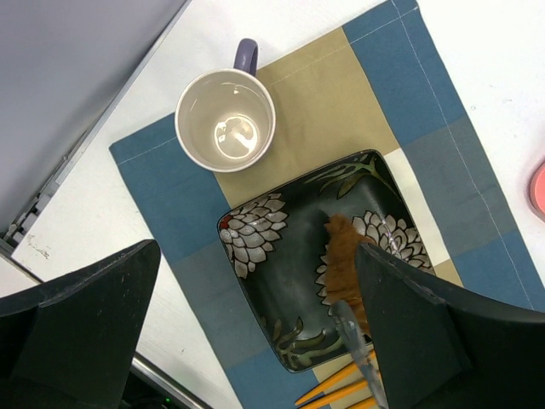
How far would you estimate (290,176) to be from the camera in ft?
1.20

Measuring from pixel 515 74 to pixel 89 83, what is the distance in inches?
17.85

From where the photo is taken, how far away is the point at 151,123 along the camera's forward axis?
36.3 cm

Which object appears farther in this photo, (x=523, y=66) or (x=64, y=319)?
(x=523, y=66)

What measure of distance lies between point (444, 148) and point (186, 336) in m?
0.36

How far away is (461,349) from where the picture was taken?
0.228 ft

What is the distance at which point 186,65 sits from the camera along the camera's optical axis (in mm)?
360

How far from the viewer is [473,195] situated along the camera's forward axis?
14.22 inches

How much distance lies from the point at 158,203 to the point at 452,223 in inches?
12.81

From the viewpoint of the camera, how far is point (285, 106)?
1.177 ft

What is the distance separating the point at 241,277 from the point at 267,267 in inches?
1.23

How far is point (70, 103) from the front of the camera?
1.131 ft

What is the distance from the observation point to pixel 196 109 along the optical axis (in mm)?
295

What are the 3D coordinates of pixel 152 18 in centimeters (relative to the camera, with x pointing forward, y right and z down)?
(35.5, -12.5, -20.6)

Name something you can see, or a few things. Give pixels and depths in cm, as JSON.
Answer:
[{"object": "dark square plate", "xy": [272, 290], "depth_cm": 36.6}, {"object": "empty white mug", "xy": [225, 119], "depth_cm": 35.0}]

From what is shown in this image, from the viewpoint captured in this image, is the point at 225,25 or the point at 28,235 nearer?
the point at 225,25

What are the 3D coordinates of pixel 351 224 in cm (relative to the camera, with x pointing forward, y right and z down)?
(36.2, 8.9, 1.6)
